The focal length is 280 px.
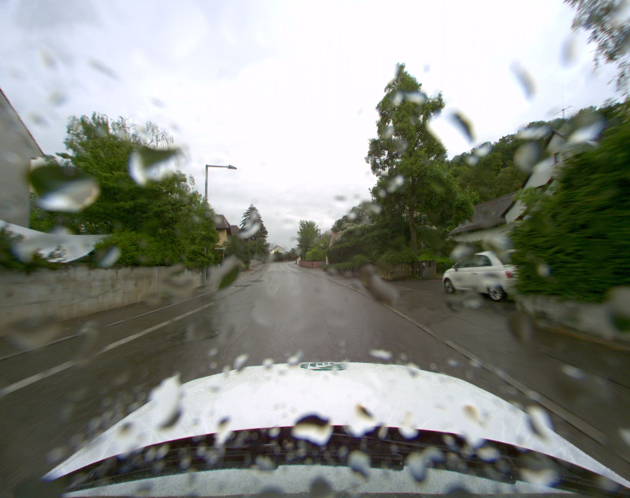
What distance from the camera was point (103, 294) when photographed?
8937 millimetres

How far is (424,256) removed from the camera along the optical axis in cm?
1912

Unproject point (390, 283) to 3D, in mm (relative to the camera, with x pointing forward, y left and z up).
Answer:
(15386, -4261, -1929)

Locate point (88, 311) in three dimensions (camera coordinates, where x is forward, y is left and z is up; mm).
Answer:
(8305, 6783, -1858)

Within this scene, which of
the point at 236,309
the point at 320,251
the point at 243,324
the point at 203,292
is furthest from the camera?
the point at 320,251

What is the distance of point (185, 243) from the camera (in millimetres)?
14626

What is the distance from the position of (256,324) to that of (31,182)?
1147 centimetres

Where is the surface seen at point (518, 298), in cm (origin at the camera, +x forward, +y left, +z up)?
(632, -475, -115)

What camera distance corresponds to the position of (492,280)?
8.36 metres

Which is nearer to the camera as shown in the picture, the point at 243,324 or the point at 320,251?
the point at 243,324

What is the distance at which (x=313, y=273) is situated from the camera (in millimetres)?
31525

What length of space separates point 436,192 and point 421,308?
1213cm

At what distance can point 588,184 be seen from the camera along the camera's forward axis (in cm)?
467

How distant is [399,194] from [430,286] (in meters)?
8.81

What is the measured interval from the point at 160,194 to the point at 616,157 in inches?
519

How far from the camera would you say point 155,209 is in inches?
438

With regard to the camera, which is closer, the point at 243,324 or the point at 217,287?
the point at 243,324

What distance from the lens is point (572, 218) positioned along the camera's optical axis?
4911 millimetres

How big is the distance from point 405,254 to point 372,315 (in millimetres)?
11442

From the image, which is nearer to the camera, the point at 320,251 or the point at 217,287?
the point at 217,287

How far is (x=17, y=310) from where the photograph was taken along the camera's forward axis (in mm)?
6296

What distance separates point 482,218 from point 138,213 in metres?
30.8

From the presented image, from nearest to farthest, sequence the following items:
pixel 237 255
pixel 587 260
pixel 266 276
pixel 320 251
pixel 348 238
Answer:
pixel 587 260 < pixel 266 276 < pixel 348 238 < pixel 237 255 < pixel 320 251
